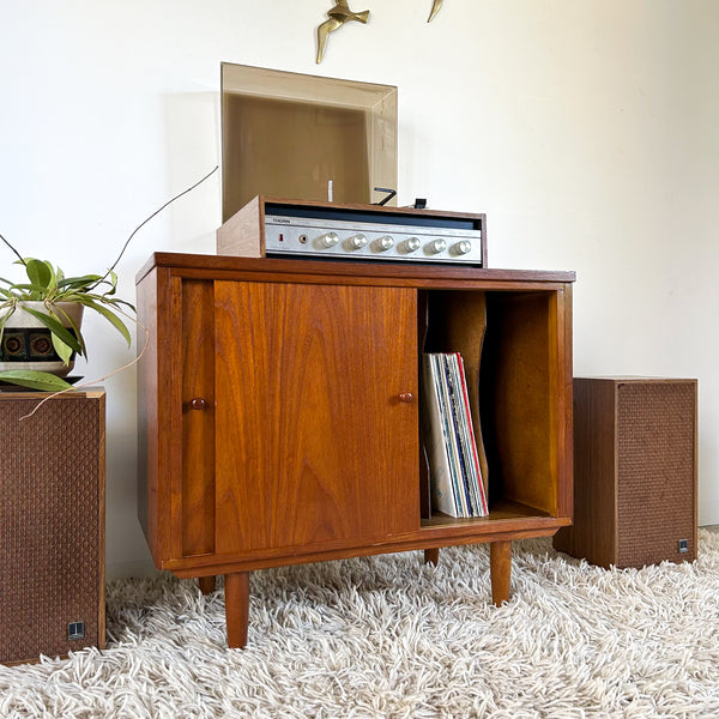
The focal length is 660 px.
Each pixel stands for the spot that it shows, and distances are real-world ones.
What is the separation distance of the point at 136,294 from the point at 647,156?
1680 mm

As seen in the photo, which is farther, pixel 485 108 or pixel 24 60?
pixel 485 108

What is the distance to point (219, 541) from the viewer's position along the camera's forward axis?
118 centimetres

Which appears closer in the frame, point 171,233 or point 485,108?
point 171,233

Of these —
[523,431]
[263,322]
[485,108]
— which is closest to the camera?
[263,322]

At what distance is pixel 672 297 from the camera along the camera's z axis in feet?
7.22

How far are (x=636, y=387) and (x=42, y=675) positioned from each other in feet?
4.73

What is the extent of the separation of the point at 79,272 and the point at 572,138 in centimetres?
152

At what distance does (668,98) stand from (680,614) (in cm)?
166

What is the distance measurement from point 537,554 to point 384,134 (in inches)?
48.4

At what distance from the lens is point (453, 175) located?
6.38 ft

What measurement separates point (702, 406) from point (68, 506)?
6.53ft

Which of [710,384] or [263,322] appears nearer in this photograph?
[263,322]

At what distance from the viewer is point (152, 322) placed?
120 centimetres

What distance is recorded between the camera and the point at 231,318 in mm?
1182

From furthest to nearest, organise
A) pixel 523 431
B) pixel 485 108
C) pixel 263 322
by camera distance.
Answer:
pixel 485 108
pixel 523 431
pixel 263 322

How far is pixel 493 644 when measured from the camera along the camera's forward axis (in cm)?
122

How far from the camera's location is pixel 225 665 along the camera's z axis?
1.15 m

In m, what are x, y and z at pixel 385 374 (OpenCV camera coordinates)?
(0.05, 0.03, 1.29)

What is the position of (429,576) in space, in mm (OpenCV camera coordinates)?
(170, 528, 1598)

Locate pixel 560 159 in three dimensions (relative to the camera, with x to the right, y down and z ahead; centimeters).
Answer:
(63, -63, 207)

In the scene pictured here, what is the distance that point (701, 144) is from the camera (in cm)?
223

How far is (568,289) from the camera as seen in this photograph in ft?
4.64
